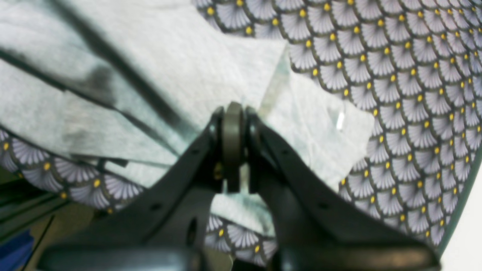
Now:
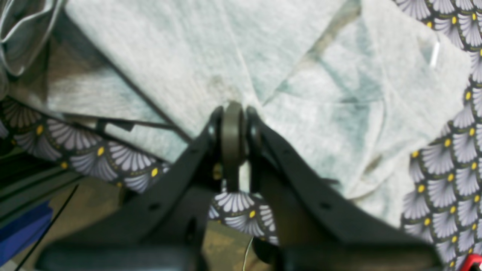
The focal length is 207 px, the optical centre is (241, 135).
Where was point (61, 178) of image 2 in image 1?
[41, 207]
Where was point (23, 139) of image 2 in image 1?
[31, 174]
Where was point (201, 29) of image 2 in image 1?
[183, 93]
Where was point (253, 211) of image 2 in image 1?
[221, 230]
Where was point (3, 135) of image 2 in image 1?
[12, 170]
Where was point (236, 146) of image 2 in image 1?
on the gripper
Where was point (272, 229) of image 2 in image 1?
[237, 245]
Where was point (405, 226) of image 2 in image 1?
hidden
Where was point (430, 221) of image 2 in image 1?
hidden
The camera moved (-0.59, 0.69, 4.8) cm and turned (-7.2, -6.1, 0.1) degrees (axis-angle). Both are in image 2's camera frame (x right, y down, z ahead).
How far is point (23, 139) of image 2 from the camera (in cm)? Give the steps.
Match in image 1: (31, 174)
Lens distortion: small
With the camera's turn undone = (31, 174) rotated by (7.2, 6.1, -0.1) degrees = (74, 146)
Shift in x = 74 − 23 = 51 px
Pixels from centre = 74 − 241 = -167 px
Depth = (focal length × move right − pixels from centre × move ahead) / shift = (207 × (-0.59) − (-167) × 4.8) / 51 = (-122.13 − (-801.6)) / 51 = 679.47 / 51 = 13.3 cm
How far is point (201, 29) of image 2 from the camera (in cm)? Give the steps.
Match in image 1: (183, 93)
Lens distortion: small
With the camera's turn undone = (183, 93) rotated by (7.2, 6.1, -0.1) degrees = (205, 67)
Shift in y = 67 − 29 = 38 px
Pixels from centre = 67 − 135 = -68 px
Depth = (focal length × move down − pixels from centre × move ahead) / shift = (207 × 0.69 − (-68) × 4.8) / 38 = (142.83 − (-326.4)) / 38 = 469.23 / 38 = 12.3 cm
